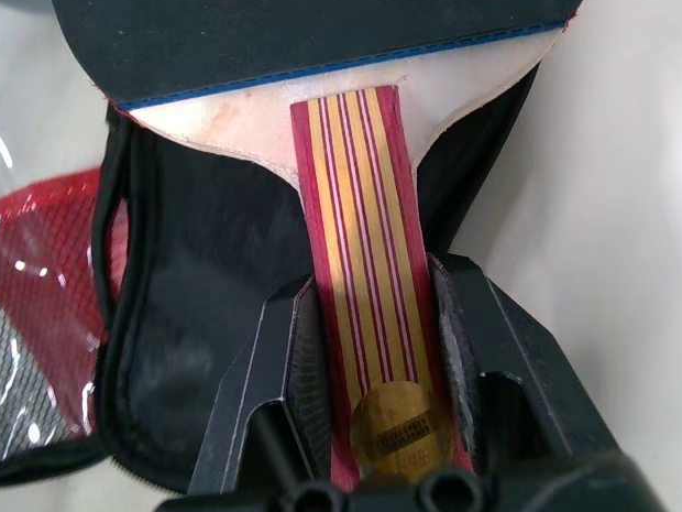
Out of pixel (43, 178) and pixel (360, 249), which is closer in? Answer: Pretty sure it's pixel (360, 249).
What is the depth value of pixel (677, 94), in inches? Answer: Estimated at 5.5 inches.
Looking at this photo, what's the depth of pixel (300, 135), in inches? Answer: Maybe 3.9 inches.
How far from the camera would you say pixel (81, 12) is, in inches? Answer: 4.2 inches.
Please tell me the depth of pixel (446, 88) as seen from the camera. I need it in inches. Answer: Estimated at 4.0 inches.
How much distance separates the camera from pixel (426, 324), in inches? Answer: The camera is 3.4 inches from pixel (426, 324).
